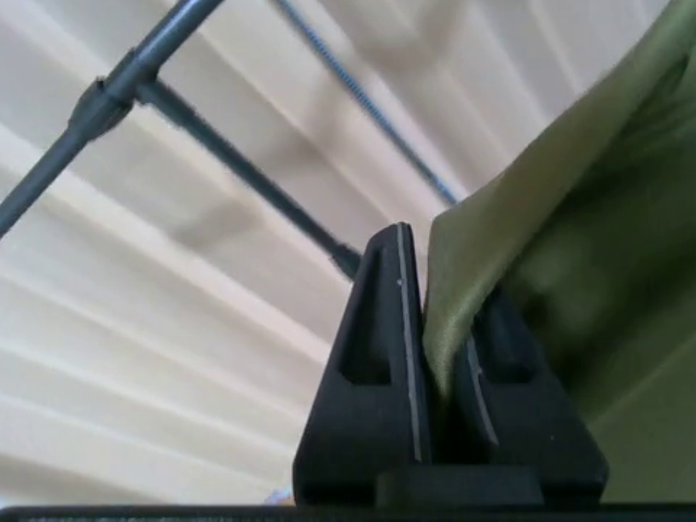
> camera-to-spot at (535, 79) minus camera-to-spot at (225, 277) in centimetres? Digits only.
-17.7
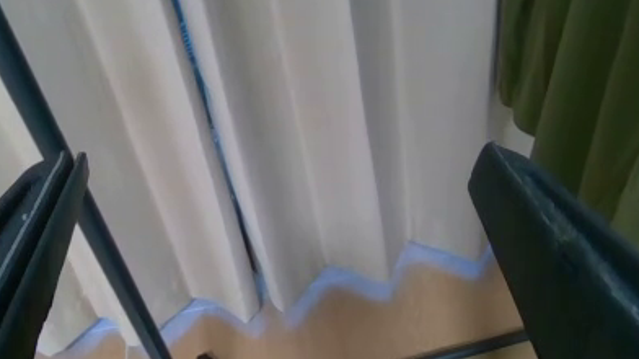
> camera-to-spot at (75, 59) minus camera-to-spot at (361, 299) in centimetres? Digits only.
-42.1
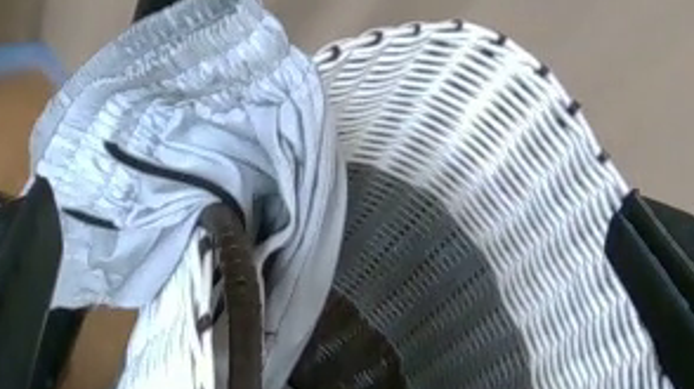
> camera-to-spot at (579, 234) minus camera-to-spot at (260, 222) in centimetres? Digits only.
22.0
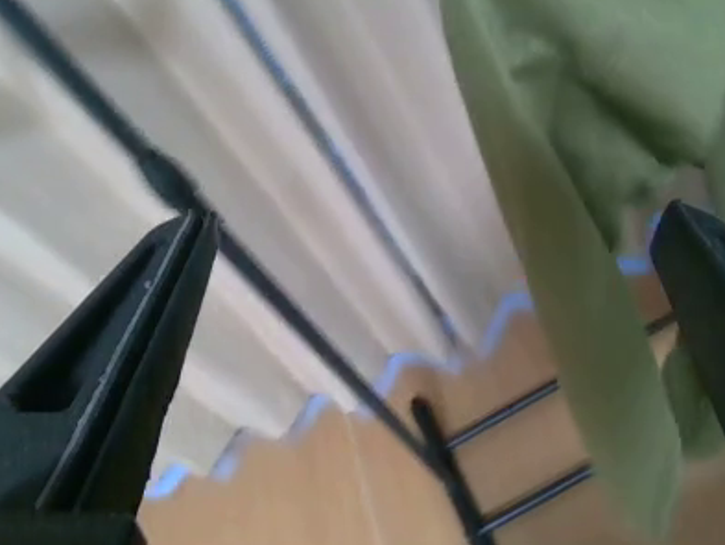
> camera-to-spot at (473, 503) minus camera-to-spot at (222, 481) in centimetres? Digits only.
-27.2
